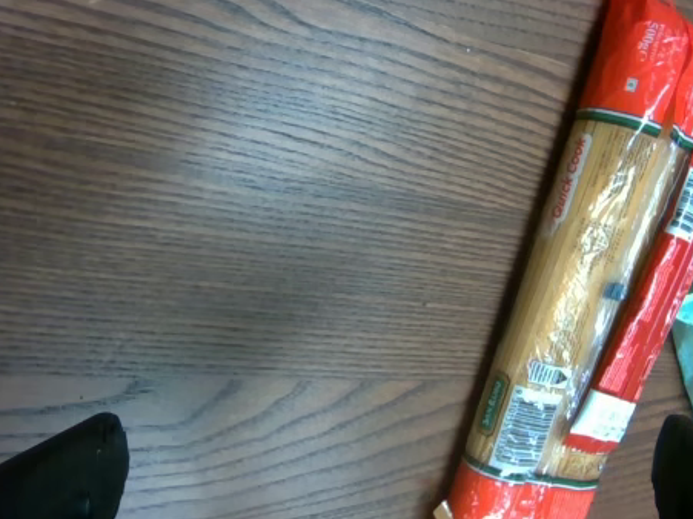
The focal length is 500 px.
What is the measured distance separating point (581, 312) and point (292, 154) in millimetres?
153

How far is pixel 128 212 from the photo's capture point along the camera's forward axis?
0.19 meters

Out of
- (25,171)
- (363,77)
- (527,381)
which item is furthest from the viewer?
(527,381)

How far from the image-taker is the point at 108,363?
0.668 feet

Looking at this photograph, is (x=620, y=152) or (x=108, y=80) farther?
(x=620, y=152)

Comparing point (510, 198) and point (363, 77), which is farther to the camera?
point (510, 198)

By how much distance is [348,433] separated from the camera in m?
0.24

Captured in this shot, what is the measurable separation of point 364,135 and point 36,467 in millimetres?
172

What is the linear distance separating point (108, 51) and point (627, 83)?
8.43 inches

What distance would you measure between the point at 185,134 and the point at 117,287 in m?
0.07

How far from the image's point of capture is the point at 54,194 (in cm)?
18.5

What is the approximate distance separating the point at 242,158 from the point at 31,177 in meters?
0.07

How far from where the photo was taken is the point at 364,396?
0.24m

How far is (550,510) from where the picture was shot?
254 millimetres

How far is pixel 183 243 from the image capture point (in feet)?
0.66

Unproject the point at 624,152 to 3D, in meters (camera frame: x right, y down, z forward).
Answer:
(0.128, -0.049, 0.219)

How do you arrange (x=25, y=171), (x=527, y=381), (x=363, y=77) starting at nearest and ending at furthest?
1. (x=25, y=171)
2. (x=363, y=77)
3. (x=527, y=381)

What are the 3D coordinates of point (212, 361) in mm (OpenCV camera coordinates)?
(-56, 44, 216)

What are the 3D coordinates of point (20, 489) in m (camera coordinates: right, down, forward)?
(-0.043, 0.030, 0.068)

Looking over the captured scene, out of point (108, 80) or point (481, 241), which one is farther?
point (481, 241)

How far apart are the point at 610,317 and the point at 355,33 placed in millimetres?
177

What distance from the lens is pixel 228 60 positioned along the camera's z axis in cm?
19.3

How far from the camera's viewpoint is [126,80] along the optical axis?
0.18 metres
